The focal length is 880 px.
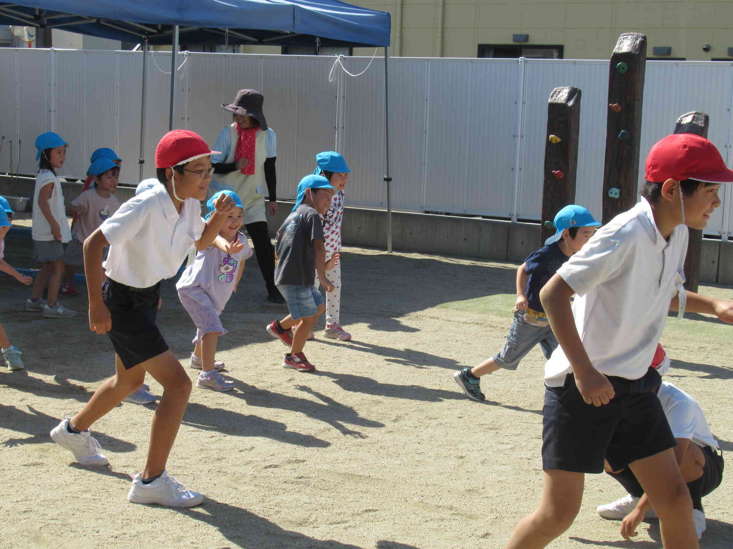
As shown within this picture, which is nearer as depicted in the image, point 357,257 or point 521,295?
point 521,295

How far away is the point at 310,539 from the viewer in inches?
141

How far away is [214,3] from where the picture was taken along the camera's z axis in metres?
8.55

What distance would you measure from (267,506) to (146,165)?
1072cm

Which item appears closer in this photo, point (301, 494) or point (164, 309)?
point (301, 494)

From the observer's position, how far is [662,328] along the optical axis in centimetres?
294

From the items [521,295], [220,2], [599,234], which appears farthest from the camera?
[220,2]

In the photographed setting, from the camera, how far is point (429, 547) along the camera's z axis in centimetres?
355

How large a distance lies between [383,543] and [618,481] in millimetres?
1135

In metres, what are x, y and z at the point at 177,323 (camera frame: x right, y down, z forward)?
(-1.62, 0.43, 7.50)

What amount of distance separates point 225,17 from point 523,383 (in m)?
4.86

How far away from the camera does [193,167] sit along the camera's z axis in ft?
12.5

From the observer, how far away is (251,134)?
27.9 ft

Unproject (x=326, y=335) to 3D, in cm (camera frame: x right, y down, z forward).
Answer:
(-33, 51, 728)

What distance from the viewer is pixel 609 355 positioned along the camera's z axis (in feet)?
9.32

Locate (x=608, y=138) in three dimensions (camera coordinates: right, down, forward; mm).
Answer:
(2229, -1255, 8086)

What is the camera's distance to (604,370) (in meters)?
2.84

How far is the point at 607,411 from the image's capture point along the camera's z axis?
285cm

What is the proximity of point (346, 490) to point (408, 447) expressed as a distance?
2.37ft

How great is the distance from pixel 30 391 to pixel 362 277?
201 inches

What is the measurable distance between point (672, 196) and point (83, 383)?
164 inches

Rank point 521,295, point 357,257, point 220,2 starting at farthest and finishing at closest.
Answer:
point 357,257, point 220,2, point 521,295

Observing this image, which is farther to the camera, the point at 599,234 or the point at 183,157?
the point at 183,157
